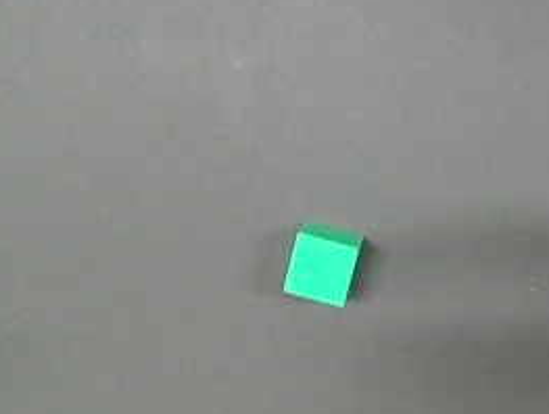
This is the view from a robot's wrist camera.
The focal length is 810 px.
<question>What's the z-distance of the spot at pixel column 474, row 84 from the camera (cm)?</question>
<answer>45.5 cm</answer>
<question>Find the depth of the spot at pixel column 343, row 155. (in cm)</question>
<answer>47.5 cm</answer>
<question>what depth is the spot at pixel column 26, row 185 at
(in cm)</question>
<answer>51.3 cm</answer>
